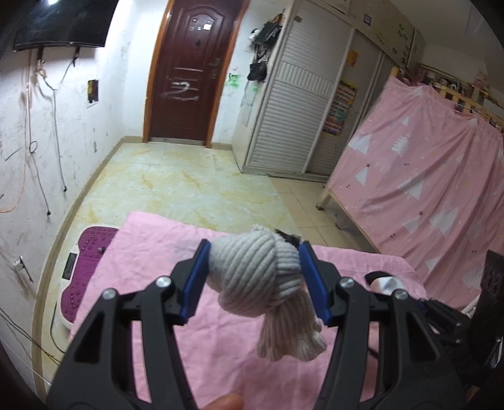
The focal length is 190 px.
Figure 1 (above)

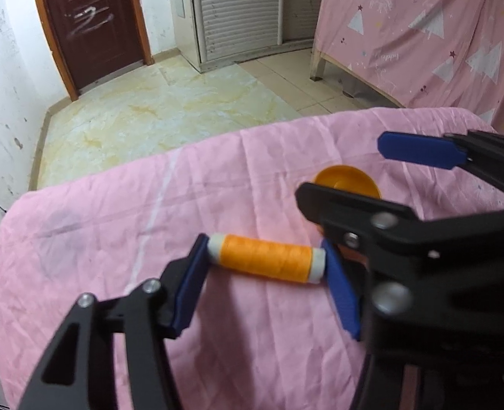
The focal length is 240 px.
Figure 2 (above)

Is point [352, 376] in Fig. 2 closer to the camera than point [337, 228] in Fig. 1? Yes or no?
yes
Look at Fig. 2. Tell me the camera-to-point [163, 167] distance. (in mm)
154 mm
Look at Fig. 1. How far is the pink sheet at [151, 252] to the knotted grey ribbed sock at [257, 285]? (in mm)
179 mm
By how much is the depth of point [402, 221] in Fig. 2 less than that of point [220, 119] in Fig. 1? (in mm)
2178 mm
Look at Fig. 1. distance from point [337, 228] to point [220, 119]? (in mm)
1822 mm
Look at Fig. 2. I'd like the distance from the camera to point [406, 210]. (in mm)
63 mm
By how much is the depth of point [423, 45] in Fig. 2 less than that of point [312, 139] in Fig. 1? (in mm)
1301 mm
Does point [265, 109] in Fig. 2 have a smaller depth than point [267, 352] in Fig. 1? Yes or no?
no
